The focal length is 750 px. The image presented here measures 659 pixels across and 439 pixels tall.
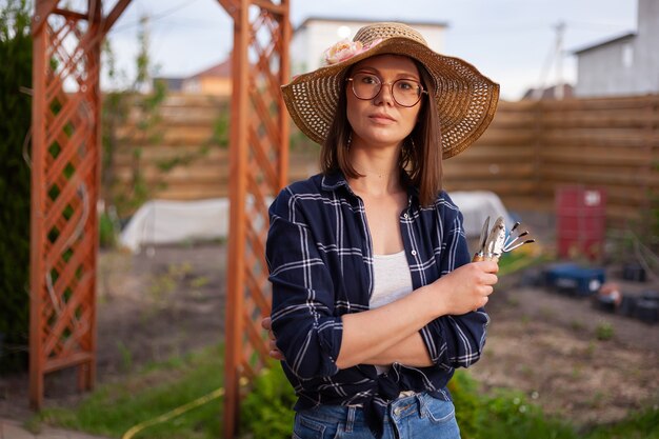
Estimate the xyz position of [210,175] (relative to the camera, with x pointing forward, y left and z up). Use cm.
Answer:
(1255, 200, 74)

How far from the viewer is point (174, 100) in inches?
487

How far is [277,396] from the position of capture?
3.79 metres

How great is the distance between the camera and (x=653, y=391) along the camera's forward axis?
4.72m

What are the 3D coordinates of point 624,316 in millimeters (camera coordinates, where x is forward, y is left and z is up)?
(6754, -2664, -874)

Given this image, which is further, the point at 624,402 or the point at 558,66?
the point at 558,66

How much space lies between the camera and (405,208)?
1795 mm

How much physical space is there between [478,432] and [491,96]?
202 cm

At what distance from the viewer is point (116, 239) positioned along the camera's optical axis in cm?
896

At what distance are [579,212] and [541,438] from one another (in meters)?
6.85

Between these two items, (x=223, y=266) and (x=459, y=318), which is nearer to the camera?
(x=459, y=318)

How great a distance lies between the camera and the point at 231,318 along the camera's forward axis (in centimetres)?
401

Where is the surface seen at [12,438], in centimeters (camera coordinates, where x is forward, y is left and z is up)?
(407, 173, -119)

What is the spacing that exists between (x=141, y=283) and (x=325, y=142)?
6.62 meters

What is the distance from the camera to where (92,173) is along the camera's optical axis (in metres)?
5.06

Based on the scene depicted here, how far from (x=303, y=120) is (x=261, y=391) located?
2174 millimetres

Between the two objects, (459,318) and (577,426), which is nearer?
(459,318)

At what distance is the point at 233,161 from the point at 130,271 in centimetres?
496

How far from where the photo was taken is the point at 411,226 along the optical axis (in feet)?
5.82

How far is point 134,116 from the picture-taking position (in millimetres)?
11914

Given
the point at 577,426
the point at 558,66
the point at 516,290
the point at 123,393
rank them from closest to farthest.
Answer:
1. the point at 577,426
2. the point at 123,393
3. the point at 516,290
4. the point at 558,66

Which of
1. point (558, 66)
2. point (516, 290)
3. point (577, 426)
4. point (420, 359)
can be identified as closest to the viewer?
point (420, 359)

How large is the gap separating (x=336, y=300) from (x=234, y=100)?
249 centimetres
